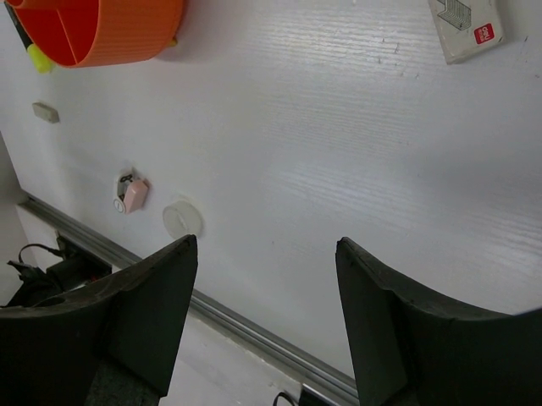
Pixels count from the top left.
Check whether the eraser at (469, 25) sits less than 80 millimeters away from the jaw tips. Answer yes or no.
no
